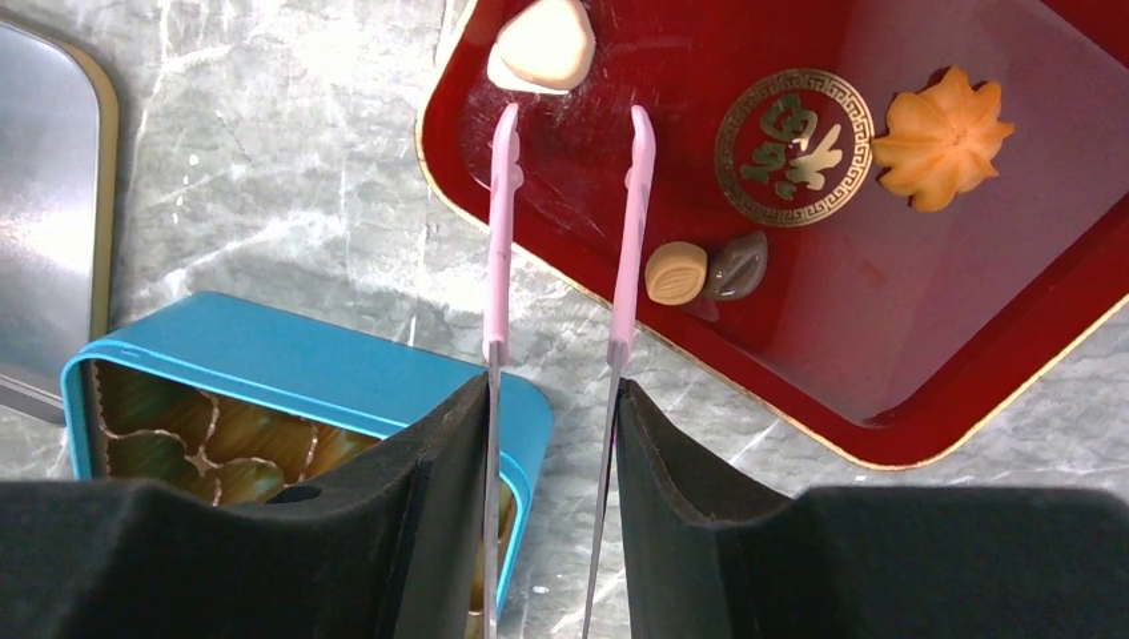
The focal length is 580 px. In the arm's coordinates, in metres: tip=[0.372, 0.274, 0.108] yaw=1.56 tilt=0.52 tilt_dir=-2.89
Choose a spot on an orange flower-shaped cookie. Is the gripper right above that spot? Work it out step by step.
Orange flower-shaped cookie: pixel (943, 143)
Going straight down, the gripper lands at: (590, 295)
Error right in the image ~ 0.116 m
Error up in the image ~ 0.056 m
Image right, in the arm's axes = (cos(yaw), sin(yaw)) = (cos(1.56), sin(1.56)) = (0.011, 1.000)
Image up, in the arm's axes = (-sin(yaw), cos(yaw)) = (-1.000, 0.011)
Move = error right * image right + error up * image up = 0.116 * (0.011, 1.000) + 0.056 * (-1.000, 0.011) = (-0.055, 0.117) m
New position = tip + move = (0.372, 0.274) + (-0.055, 0.117) = (0.317, 0.391) m
Distance to move = sqrt((-0.055)**2 + 0.117**2) = 0.129 m
Lined up (within 0.02 m)? 0.129 >= 0.02, so no
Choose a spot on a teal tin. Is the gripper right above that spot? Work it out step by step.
Teal tin: pixel (225, 345)
Going straight down, the gripper lands at: (590, 295)
Error right in the image ~ -0.144 m
Error up in the image ~ -0.022 m
Image right, in the arm's axes = (cos(yaw), sin(yaw)) = (cos(1.56), sin(1.56)) = (0.011, 1.000)
Image up, in the arm's axes = (-sin(yaw), cos(yaw)) = (-1.000, 0.011)
Move = error right * image right + error up * image up = -0.144 * (0.011, 1.000) + (-0.022) * (-1.000, 0.011) = (0.020, -0.144) m
New position = tip + move = (0.372, 0.274) + (0.020, -0.144) = (0.392, 0.130) m
Distance to move = sqrt(0.020**2 + (-0.144)**2) = 0.145 m
Lined up (within 0.02 m)? 0.145 >= 0.02, so no
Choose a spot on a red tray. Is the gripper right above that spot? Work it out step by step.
Red tray: pixel (915, 309)
Going straight down, the gripper lands at: (590, 295)
Error right in the image ~ 0.125 m
Error up in the image ~ -0.008 m
Image right, in the arm's axes = (cos(yaw), sin(yaw)) = (cos(1.56), sin(1.56)) = (0.011, 1.000)
Image up, in the arm's axes = (-sin(yaw), cos(yaw)) = (-1.000, 0.011)
Move = error right * image right + error up * image up = 0.125 * (0.011, 1.000) + (-0.008) * (-1.000, 0.011) = (0.009, 0.125) m
New position = tip + move = (0.372, 0.274) + (0.009, 0.125) = (0.381, 0.399) m
Distance to move = sqrt(0.009**2 + 0.125**2) = 0.125 m
Lined up (within 0.02 m)? 0.125 >= 0.02, so no
